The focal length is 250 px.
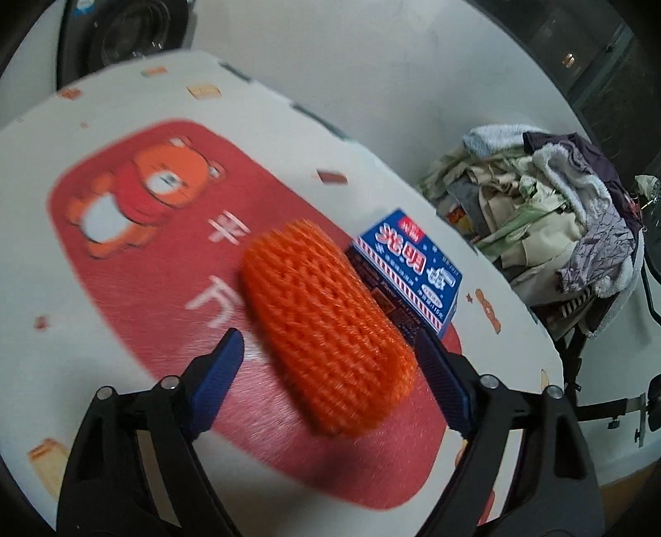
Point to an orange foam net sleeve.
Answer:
[326,326]

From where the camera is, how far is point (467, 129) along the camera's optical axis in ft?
2.45

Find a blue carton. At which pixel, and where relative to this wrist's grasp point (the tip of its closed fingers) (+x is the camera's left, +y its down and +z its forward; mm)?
(412,271), offset (-56, -32, 41)

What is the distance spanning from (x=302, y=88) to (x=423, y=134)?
492 millimetres

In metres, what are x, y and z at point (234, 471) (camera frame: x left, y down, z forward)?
(0.050, 0.107, 0.091)

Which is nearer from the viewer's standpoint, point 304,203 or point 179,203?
point 179,203

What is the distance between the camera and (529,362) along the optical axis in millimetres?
254

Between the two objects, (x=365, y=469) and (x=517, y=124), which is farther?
(x=517, y=124)

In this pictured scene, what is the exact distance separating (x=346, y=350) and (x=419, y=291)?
0.231 ft

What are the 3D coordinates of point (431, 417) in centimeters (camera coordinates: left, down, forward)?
(-7.6, 11.6, 15.7)

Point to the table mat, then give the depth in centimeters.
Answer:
[124,256], 12.2 centimeters

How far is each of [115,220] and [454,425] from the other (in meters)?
0.22

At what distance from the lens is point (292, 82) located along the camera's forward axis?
0.79m

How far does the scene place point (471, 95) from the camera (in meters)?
0.65

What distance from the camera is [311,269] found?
0.437ft

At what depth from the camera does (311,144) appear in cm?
27.7

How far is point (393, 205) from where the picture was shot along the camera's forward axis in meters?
0.28

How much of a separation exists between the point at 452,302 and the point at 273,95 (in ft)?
1.20

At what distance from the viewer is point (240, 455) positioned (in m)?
0.10

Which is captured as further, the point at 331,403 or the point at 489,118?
the point at 489,118
